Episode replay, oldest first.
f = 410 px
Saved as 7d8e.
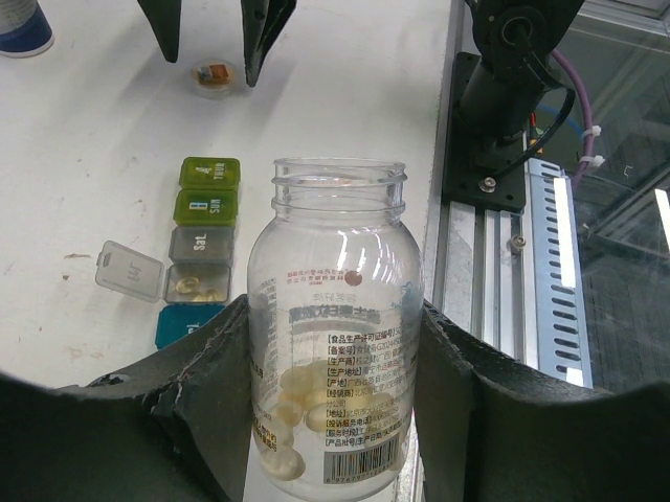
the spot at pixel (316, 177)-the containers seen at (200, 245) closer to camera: spot at pixel (316, 177)
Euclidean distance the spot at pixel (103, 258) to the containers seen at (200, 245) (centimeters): 5.8
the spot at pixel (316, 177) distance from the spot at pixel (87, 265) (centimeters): 23.8
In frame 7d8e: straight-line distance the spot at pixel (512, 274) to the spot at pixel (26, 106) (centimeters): 41.1
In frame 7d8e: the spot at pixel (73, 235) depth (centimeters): 28.0
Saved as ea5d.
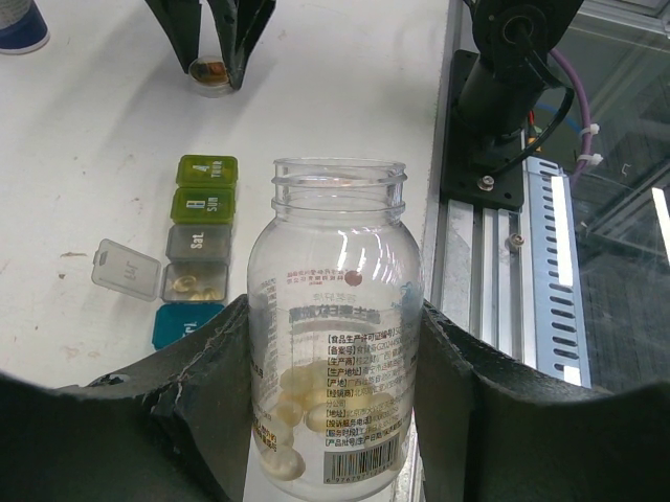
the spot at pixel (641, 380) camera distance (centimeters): 28.2
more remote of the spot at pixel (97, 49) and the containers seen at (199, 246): spot at pixel (97, 49)
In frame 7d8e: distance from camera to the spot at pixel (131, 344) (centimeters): 24.9
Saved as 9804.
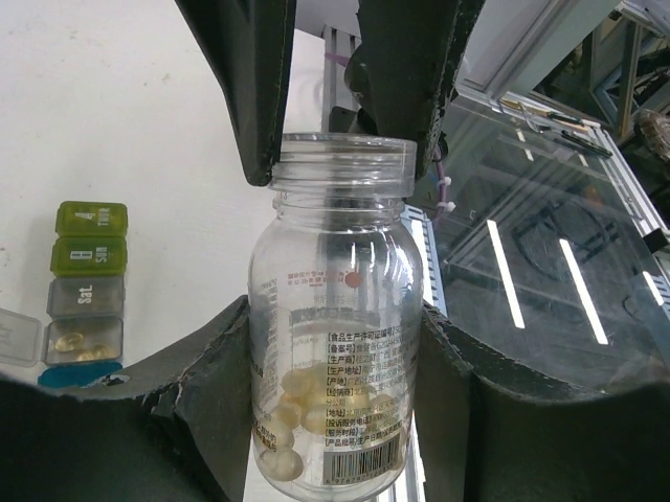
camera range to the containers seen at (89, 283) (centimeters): 24.8
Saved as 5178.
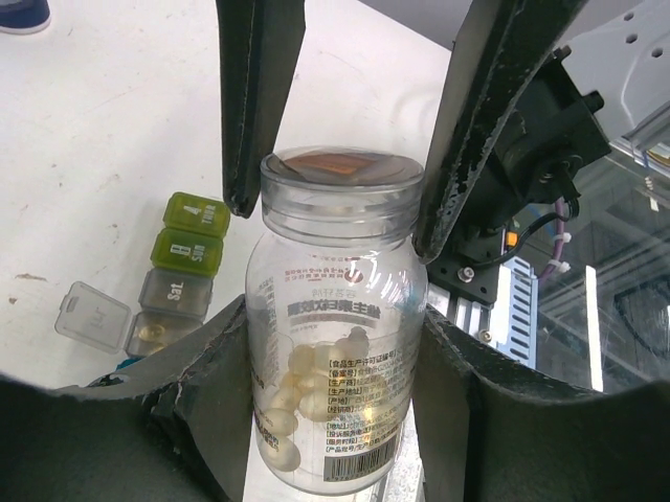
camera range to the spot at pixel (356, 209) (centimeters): 8.4
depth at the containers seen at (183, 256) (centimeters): 25.7
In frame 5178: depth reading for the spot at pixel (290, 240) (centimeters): 9.1
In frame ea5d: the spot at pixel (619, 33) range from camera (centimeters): 52.4
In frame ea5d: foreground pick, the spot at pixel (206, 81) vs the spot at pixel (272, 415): spot at pixel (272, 415)
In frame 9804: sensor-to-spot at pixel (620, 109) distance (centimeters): 213.2
